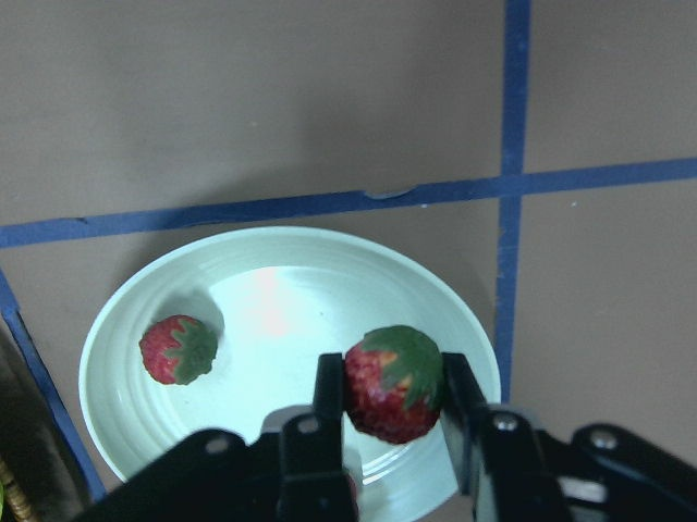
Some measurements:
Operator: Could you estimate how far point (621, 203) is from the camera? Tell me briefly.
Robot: The image puts point (621, 203) at a depth of 23 cm.
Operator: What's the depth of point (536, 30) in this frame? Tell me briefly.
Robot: The z-distance from the camera to point (536, 30) is 19 cm.
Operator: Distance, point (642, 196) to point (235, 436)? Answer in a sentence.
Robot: Point (235, 436) lies at a distance from point (642, 196) of about 20 cm.
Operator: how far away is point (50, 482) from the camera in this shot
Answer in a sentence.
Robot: Relative to the camera, point (50, 482) sits at a depth of 30 cm.
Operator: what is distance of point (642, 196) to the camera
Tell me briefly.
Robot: The camera is separated from point (642, 196) by 23 cm.
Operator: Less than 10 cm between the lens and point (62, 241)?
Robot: Nope
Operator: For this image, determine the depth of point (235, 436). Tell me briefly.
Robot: Looking through the camera, point (235, 436) is about 11 cm away.
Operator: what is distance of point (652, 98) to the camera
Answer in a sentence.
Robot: Relative to the camera, point (652, 98) sits at a depth of 21 cm.
